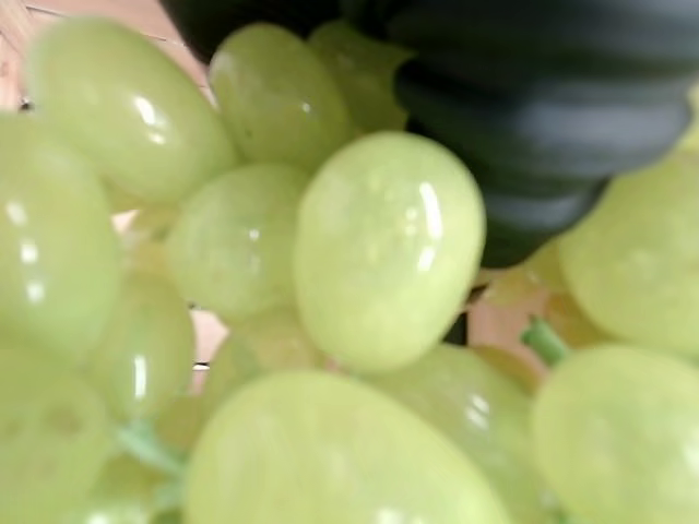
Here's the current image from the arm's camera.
Prompt: Would you say the surface at <220, 476> sits under 13 cm away from the camera?
Response: Yes

Prompt: Estimate, in the real 3D scene, the distance from the surface at <298, 457> to the surface at <584, 484>. In cm, please.
Response: 5.4

Prompt: How far from the camera would you say the surface at <584, 484> is? In cm, please.
Response: 6.5

Prompt: camera to the surface at <663, 372> distance pls
In cm, please.
Response: 6.4

Prompt: Is the surface at <118, 63> at less than 3 cm from the camera?
Response: No

Prompt: Guess how far the surface at <372, 317> is from the lens. In cm, please.
Response: 6.5

Prompt: Find the distance between the surface at <298, 457> and the camera. In cm, please.
Response: 6.2

